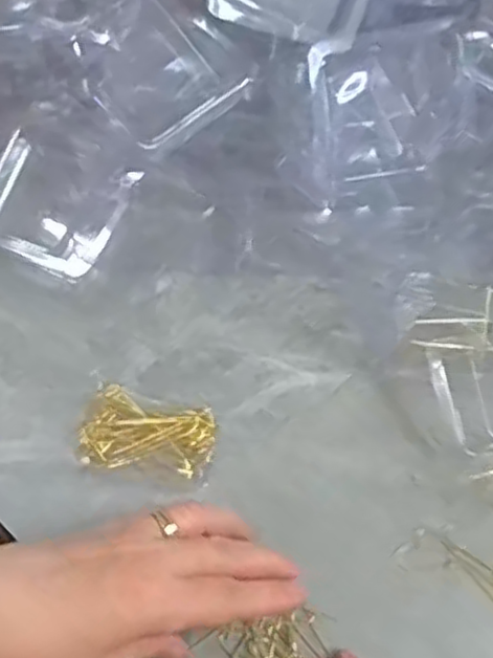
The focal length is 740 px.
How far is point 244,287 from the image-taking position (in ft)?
1.579

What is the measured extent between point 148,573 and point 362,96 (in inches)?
13.37

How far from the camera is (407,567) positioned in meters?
0.393

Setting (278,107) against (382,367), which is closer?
(382,367)

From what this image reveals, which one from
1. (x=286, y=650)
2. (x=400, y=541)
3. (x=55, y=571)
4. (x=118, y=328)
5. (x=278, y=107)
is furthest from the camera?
(x=278, y=107)

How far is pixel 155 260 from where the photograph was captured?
1.575 ft

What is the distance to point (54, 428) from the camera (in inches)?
16.10

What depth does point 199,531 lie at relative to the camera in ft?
1.123

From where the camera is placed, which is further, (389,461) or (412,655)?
(389,461)

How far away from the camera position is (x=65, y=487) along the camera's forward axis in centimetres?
39.0

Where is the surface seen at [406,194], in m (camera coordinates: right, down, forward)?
(0.104, -0.088, 0.508)

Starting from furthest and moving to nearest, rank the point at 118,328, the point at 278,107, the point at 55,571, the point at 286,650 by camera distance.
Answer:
the point at 278,107, the point at 118,328, the point at 286,650, the point at 55,571

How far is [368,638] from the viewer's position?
0.368 m

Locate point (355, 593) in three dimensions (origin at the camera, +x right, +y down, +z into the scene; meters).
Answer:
(0.056, 0.136, 0.380)

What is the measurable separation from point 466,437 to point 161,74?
0.294 m

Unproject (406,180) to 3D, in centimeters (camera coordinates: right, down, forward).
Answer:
(10.4, -9.6, 50.7)

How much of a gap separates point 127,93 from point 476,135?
229 mm

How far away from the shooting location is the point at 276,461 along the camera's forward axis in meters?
0.414

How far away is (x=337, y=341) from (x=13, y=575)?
0.249 metres

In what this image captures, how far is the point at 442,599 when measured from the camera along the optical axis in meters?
0.386

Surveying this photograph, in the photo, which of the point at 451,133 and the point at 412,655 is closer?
the point at 412,655

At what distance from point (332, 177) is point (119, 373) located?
197 millimetres

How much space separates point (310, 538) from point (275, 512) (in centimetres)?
2.2
